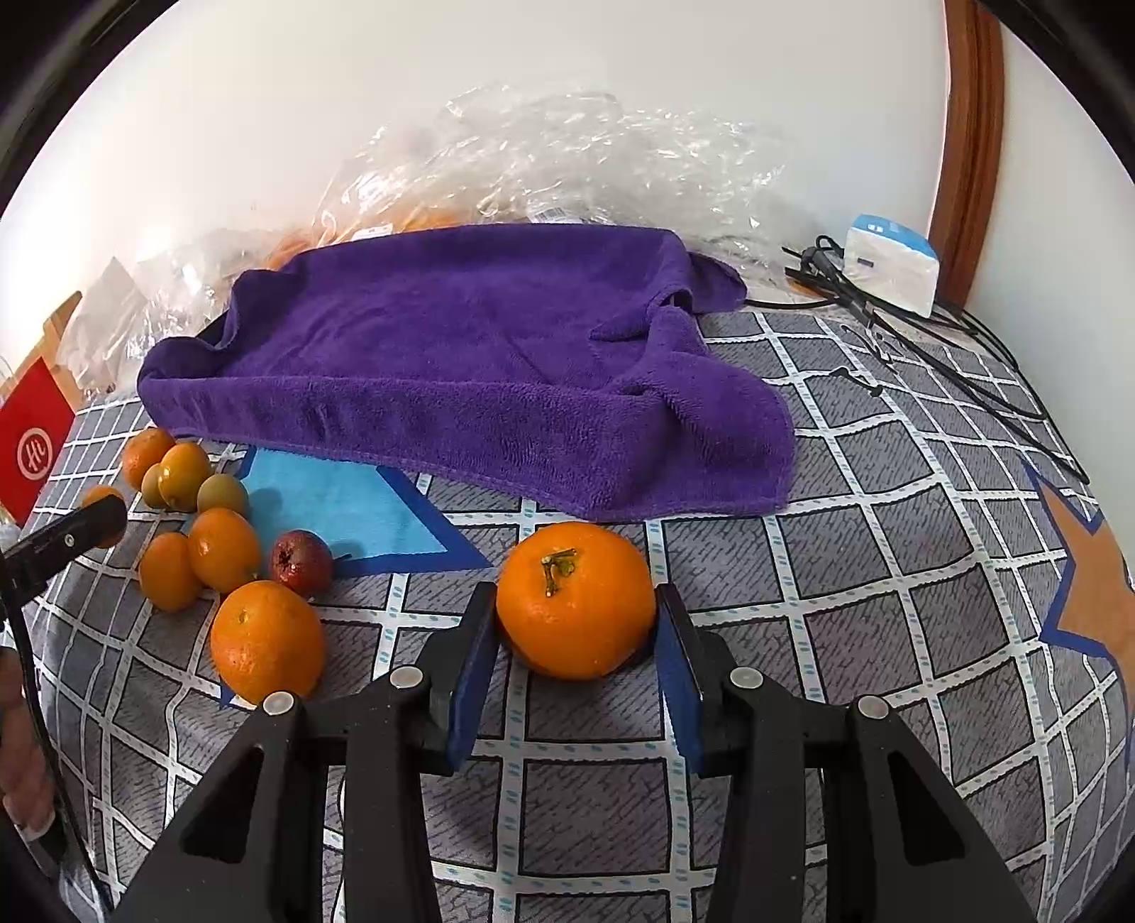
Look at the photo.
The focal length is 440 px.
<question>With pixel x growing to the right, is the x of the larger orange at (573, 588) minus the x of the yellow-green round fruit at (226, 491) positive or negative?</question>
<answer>positive</answer>
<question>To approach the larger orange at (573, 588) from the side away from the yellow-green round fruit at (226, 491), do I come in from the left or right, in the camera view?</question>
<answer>right</answer>
